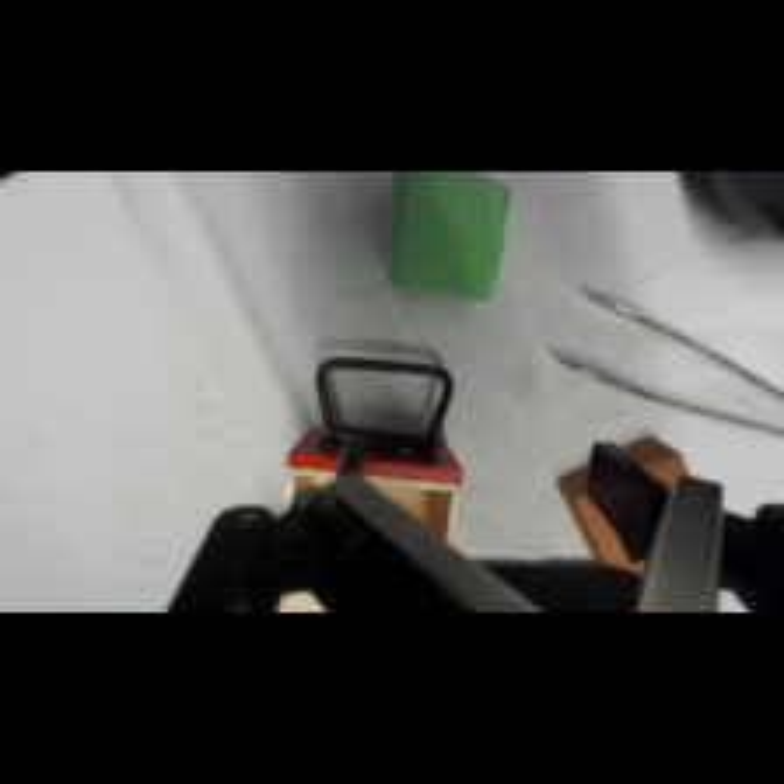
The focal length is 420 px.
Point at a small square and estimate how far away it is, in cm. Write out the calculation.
Pixel: (449, 225)
Opposite edges: (397, 226), (501, 240)
Size in the image = √((501 - 397)² + (240 - 226)²) = 105 px
Real size ≈ 7.6 cm
Distance from the camera = focal length × real size / size in the image = 420 × 7.6 / 105 = 30.4 cm
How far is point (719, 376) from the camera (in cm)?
35.5
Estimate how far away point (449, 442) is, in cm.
37.0
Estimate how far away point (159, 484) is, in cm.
37.7
